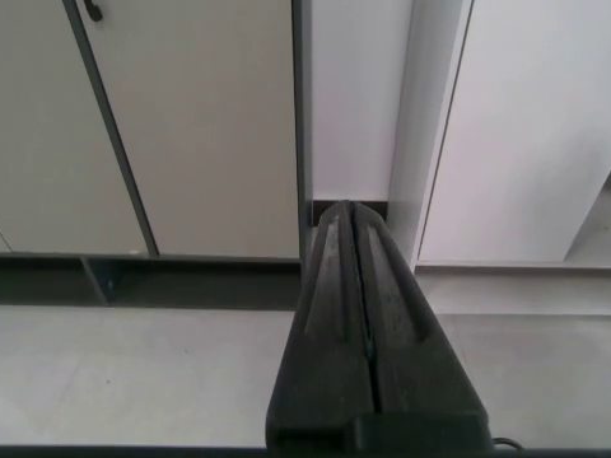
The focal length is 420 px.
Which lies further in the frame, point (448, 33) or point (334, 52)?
point (334, 52)

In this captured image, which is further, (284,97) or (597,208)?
(597,208)

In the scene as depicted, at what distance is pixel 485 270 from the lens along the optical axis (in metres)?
0.685

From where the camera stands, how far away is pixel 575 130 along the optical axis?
0.449m

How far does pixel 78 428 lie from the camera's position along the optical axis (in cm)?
53.2

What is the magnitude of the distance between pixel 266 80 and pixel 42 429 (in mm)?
518

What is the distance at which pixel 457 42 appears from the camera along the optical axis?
0.398m

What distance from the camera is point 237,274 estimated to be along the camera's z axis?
2.240ft

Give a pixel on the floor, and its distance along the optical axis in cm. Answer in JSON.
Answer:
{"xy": [102, 369], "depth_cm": 59.3}

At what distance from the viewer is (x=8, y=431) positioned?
528 millimetres

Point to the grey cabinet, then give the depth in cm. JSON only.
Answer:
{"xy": [166, 127], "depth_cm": 46.6}

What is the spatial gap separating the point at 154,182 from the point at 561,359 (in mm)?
625

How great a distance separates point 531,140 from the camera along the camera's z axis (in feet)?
1.510

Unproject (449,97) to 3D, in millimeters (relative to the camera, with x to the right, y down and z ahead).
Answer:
(151, -138, 433)

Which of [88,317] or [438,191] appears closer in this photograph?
[438,191]

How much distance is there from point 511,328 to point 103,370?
619 millimetres

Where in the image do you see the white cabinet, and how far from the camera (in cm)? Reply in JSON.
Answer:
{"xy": [535, 127], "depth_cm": 45.1}

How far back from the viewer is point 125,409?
55.0 cm

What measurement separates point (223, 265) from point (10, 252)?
30.2 centimetres

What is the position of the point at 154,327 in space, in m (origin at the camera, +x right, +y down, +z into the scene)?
(-0.235, 0.153, 0.644)
